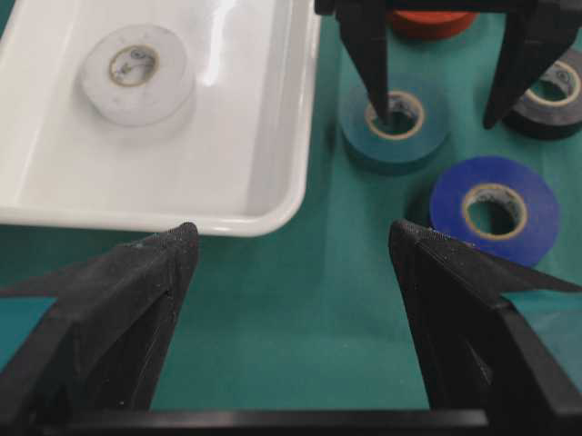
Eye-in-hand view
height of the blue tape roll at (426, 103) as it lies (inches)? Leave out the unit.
0.7

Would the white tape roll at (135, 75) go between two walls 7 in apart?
Yep

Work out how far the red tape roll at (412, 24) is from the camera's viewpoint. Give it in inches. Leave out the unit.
16.0

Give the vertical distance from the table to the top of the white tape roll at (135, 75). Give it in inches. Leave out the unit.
1.0

